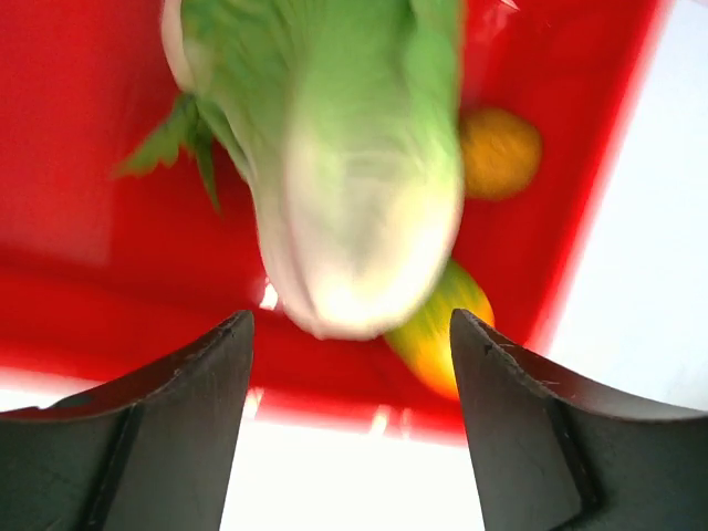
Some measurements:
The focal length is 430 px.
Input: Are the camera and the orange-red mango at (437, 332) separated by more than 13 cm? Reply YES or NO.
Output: YES.
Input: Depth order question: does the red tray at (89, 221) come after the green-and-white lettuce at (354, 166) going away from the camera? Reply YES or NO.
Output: YES.
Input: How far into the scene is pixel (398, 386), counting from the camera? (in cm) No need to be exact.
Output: 25 cm.
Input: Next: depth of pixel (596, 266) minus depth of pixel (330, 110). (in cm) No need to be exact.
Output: 17 cm.
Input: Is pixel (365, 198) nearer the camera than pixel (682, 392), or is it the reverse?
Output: Pixel (365, 198).
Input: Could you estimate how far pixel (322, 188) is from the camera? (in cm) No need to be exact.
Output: 16 cm.
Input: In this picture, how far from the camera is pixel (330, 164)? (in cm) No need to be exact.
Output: 16 cm.
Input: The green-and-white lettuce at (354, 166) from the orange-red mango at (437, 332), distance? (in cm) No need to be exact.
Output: 11 cm.
